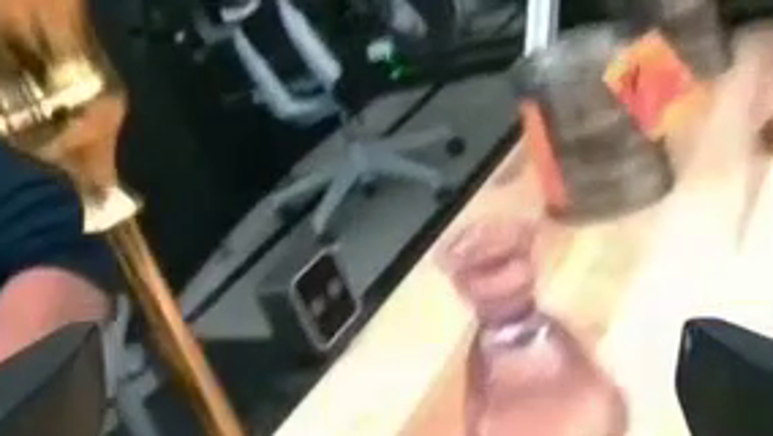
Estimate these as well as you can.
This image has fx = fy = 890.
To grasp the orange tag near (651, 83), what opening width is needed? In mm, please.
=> 36 millimetres
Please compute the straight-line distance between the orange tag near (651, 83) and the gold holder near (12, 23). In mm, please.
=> 409 millimetres
